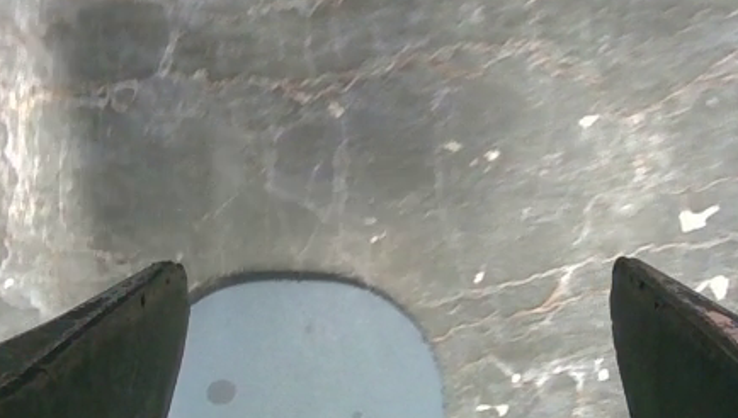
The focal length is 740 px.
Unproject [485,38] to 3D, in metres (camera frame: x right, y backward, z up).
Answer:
(0.027, -0.168, 0.040)

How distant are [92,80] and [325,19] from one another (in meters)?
0.050

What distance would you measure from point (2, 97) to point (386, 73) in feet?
0.264

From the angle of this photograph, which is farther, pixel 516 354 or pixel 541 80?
pixel 516 354

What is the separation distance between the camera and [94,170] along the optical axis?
161 millimetres

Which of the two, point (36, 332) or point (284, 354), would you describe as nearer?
point (36, 332)

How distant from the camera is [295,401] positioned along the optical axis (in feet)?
0.623

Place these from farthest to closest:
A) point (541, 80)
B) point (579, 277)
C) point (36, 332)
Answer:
1. point (579, 277)
2. point (541, 80)
3. point (36, 332)

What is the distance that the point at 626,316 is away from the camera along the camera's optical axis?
135 millimetres

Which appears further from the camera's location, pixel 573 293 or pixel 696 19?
pixel 573 293

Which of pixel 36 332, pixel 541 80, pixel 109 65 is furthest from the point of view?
pixel 541 80

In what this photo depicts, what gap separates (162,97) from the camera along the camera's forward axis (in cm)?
15.8

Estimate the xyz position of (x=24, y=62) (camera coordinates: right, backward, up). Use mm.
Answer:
(-69, -150, 30)

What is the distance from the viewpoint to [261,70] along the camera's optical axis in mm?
160

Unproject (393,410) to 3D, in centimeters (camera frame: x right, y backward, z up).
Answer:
(0.7, -19.8, -5.4)

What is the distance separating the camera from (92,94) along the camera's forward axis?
15.5cm

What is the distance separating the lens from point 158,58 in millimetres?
155

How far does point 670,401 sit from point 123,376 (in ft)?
0.280

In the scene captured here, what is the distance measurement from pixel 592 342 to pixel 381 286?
66 mm

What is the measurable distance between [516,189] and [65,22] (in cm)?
10.9

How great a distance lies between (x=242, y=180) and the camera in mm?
168

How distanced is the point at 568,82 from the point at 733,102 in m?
0.049

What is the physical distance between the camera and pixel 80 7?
14.9 cm
